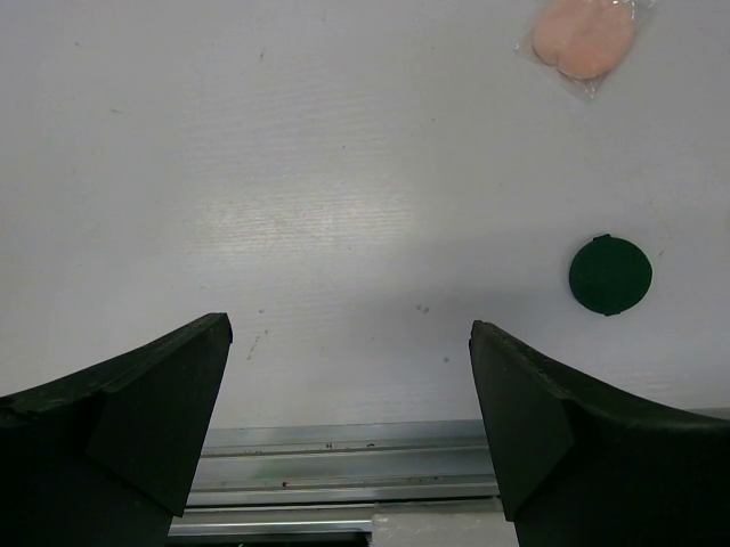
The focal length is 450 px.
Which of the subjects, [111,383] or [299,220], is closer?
[111,383]

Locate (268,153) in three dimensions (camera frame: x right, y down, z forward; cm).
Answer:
(-6.9, -8.9, 31.9)

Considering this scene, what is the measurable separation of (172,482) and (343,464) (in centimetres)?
25.7

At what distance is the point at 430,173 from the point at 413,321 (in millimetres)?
104

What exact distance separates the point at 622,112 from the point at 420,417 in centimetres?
25.1

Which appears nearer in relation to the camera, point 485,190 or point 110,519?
point 110,519

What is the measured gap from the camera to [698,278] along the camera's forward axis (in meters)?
0.298

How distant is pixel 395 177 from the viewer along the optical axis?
31.2 centimetres

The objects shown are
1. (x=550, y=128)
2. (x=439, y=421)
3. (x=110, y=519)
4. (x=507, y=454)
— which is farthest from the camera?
(x=439, y=421)

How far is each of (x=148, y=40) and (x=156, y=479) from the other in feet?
1.080

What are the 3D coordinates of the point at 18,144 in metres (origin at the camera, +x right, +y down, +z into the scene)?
(-0.263, -0.102, 0.337)

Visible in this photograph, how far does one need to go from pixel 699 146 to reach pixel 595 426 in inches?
12.19

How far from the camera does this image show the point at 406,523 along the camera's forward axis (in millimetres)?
326

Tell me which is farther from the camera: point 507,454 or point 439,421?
point 439,421

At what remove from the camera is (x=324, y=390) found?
33.0 centimetres

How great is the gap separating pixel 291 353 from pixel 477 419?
0.143 meters

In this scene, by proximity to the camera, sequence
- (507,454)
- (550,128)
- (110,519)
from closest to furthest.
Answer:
(110,519) < (507,454) < (550,128)

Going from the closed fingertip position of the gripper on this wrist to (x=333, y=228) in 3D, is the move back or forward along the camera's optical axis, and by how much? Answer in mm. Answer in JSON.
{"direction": "forward", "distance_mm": 170}

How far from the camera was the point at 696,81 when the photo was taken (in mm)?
290

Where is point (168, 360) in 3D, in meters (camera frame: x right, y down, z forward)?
(-0.046, 0.019, 0.105)

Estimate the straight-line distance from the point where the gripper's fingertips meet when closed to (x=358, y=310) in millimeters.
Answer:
173

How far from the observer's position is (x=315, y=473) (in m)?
0.350

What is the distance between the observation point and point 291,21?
0.311 m

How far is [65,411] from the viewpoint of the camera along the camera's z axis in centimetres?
6.9

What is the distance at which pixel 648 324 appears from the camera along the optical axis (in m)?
0.304

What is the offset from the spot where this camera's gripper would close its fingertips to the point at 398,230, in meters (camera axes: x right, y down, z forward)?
(0.030, -0.050, 0.166)

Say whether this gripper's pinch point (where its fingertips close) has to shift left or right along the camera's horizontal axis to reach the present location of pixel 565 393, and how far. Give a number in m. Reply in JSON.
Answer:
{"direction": "right", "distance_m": 0.044}
